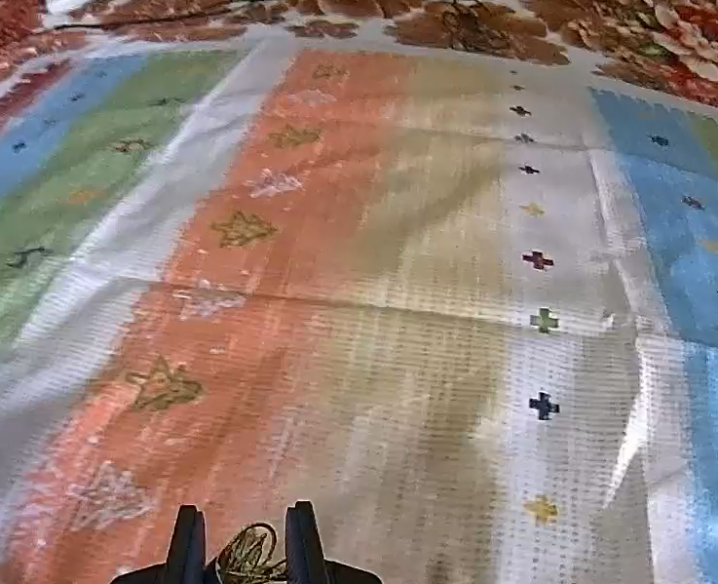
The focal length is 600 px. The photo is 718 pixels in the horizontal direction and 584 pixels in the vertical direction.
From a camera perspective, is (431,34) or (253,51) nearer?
(253,51)

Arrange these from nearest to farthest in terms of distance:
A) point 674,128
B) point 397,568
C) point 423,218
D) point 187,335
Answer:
point 397,568 < point 187,335 < point 423,218 < point 674,128

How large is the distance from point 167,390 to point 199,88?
0.391 meters

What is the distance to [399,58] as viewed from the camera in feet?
2.073

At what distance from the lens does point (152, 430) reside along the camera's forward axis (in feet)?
0.888

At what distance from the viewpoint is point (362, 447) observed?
26.8cm

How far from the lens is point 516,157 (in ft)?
1.536

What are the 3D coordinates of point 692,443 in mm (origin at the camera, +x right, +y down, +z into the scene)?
(175, 69, 268)

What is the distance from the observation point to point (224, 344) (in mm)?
315

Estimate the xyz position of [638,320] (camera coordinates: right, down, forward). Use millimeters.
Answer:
(166, 11, 326)

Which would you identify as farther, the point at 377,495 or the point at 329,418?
the point at 329,418

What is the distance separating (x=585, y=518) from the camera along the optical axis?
0.787 ft

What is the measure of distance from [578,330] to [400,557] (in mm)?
166

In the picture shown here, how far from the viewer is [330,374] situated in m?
0.301

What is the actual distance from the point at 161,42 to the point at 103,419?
59.1 cm

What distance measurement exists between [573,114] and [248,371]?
423 mm

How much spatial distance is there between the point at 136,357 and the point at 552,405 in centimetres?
22.0

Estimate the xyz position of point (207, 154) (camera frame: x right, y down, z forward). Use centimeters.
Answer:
(-12.1, -11.5, 47.3)

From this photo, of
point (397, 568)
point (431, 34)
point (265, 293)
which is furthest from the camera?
point (431, 34)

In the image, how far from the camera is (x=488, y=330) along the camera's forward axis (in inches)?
12.64

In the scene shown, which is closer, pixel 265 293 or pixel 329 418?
pixel 329 418

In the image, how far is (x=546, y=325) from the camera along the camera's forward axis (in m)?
0.325

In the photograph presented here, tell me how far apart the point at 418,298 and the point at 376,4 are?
1.920 feet
